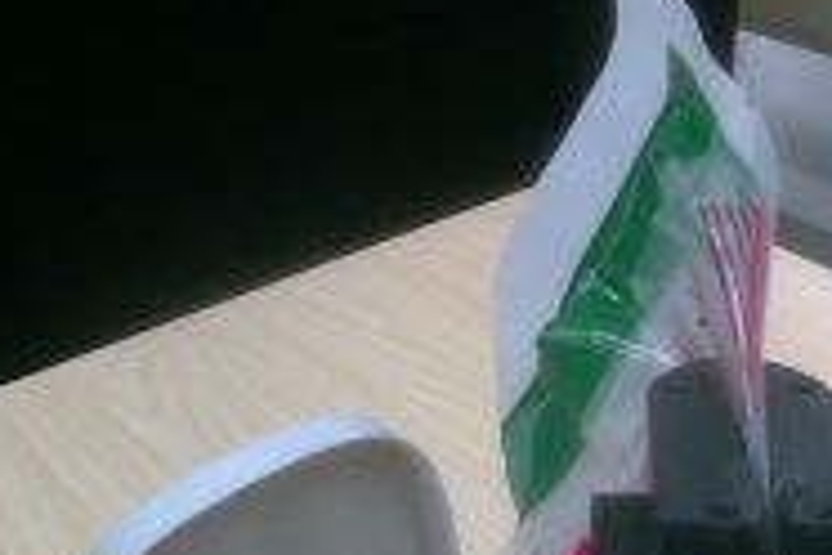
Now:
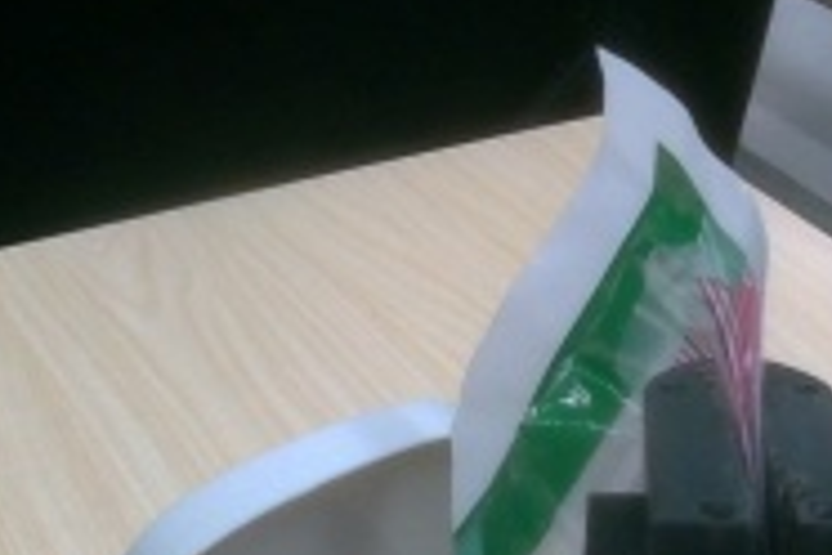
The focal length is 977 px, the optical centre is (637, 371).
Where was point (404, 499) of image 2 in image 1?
[332, 504]
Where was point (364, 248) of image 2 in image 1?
[349, 329]
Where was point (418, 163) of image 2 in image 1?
[394, 245]
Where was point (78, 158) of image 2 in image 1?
[91, 296]
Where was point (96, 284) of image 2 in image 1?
[104, 399]
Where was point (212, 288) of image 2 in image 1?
[211, 387]
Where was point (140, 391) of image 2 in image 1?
[152, 489]
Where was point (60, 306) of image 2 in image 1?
[72, 423]
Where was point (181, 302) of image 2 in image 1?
[183, 403]
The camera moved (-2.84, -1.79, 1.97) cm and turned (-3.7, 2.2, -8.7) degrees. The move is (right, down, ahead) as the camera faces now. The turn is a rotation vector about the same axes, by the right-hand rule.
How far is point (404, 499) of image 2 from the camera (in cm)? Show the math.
In image 1: (332, 504)
Lens distortion: small
With the camera's turn undone = (332, 504) rotated by (3.7, -2.2, 8.7) degrees = (280, 391)
Disparity in x = 280 - 404 = -124 px
Pixels from centre = 280 - 637 = -357 px
Depth = (focal length * move right - pixels from centre * move ahead) / disparity = (977 * (-2.84) - (-357) * 1.97) / (-124) = (-2774.68 - (-703.29)) / (-124) = -2071.39 / (-124) = 16.7 cm
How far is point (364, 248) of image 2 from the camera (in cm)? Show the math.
In image 1: (349, 329)
Lens distortion: small
With the camera's turn undone = (349, 329) rotated by (3.7, -2.2, 8.7) degrees = (321, 218)
Disparity in x = 321 - 364 = -43 px
Pixels from centre = 321 - 637 = -316 px
Depth = (focal length * move right - pixels from centre * move ahead) / disparity = (977 * (-2.84) - (-316) * 1.97) / (-43) = (-2774.68 - (-622.52)) / (-43) = -2152.16 / (-43) = 50.1 cm
